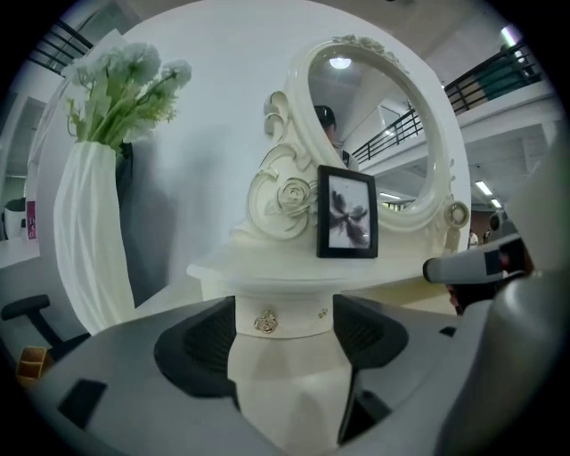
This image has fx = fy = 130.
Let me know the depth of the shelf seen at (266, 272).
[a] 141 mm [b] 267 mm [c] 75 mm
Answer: [a]
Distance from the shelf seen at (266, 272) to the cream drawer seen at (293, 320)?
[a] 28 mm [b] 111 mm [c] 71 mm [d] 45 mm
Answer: [c]
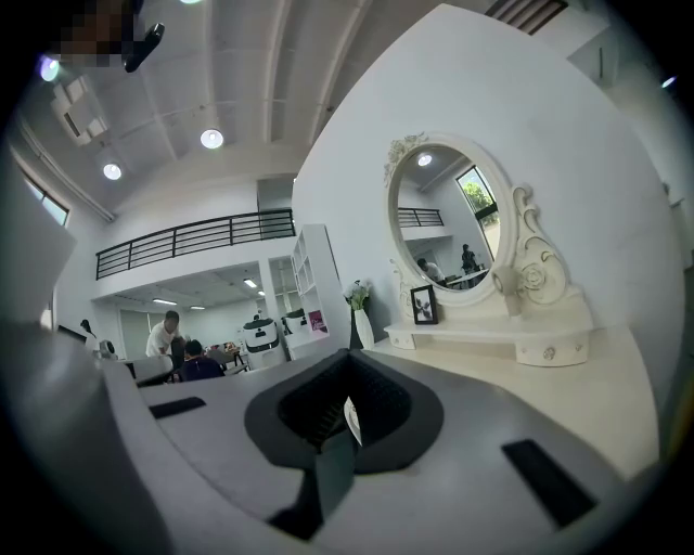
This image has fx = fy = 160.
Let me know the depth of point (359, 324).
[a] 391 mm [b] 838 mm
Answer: [b]
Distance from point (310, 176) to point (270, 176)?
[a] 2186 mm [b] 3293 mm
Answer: [b]
